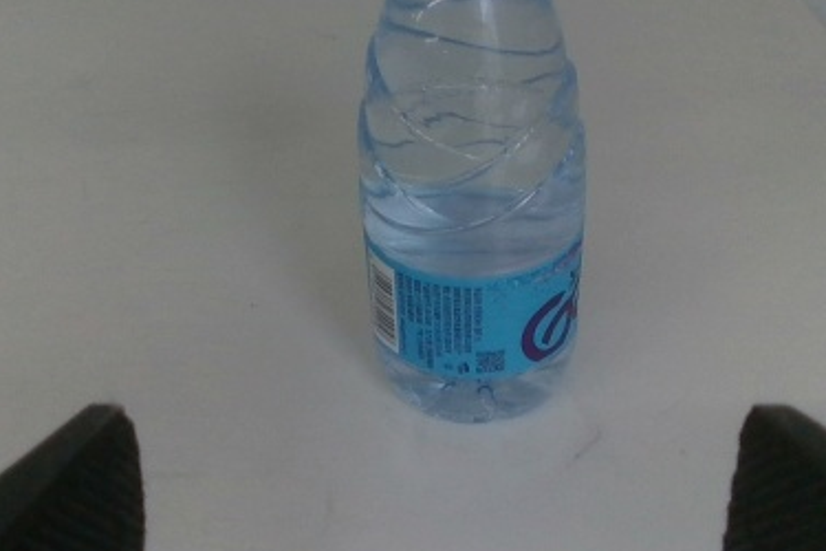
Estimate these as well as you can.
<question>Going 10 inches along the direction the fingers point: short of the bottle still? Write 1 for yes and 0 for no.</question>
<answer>0</answer>
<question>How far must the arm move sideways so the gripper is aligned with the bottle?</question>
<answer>Maybe 0.6 inches to the right.</answer>
